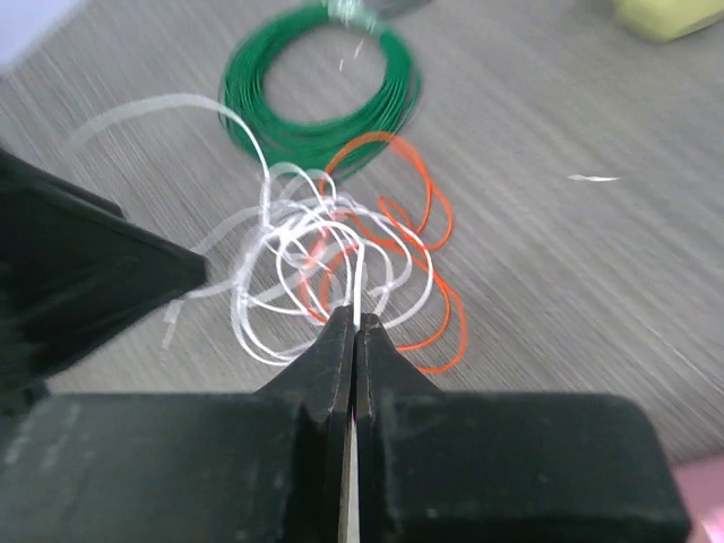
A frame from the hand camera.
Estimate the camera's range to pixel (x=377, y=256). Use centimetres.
28.3 cm

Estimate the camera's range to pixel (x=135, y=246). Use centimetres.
16.2 cm

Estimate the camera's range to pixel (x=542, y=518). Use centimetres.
2.9 cm

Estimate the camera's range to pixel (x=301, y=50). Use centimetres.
32.9 cm

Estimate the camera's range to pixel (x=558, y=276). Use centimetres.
25.5 cm

